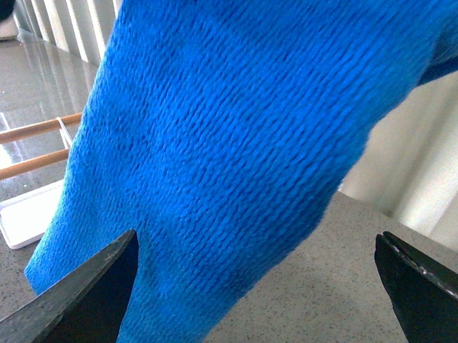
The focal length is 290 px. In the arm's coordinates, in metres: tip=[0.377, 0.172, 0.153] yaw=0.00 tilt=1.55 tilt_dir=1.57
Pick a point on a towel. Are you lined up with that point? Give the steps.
Towel: at (236, 143)
Going straight down, the gripper lands at: (251, 238)
Offset right in the image ≈ -0.008 m
Offset up in the image ≈ 0.003 m
Image right, in the arm's axes = (cos(yaw), sin(yaw)) = (cos(0.00), sin(0.00)) = (1.000, 0.000)
Image up, in the arm's axes = (-sin(yaw), cos(yaw)) = (0.000, 1.000)
Move = offset right × image right + offset up × image up = -0.008 × (1.000, 0.000) + 0.003 × (0.000, 1.000) = (-0.008, 0.003) m
Target = tip + move = (0.377, 0.172) + (-0.008, 0.003) = (0.369, 0.175) m
Distance to move = √((-0.008)² + 0.003²) = 0.009 m
Lined up (within 0.02 m)? 0.009 < 0.02, so yes
